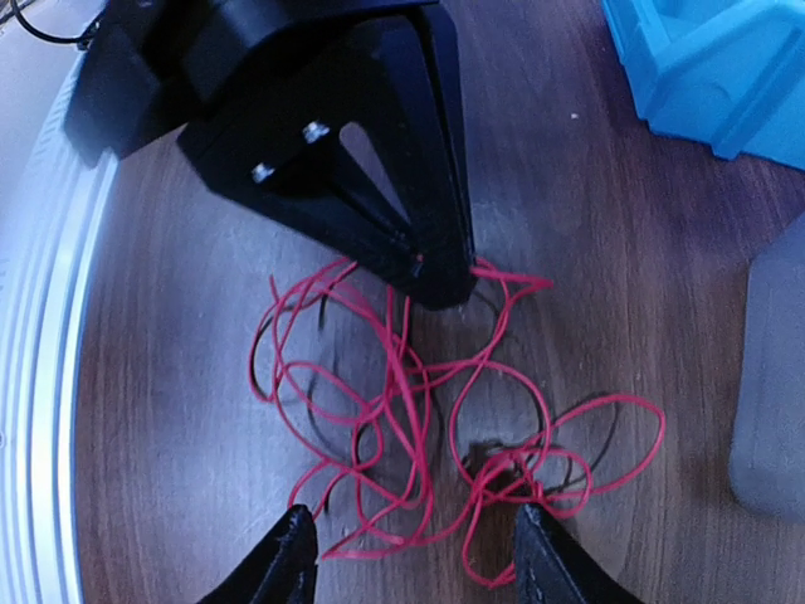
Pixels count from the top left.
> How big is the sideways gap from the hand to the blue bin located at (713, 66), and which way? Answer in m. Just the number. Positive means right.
0.138
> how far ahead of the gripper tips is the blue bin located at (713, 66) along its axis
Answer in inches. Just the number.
4.3
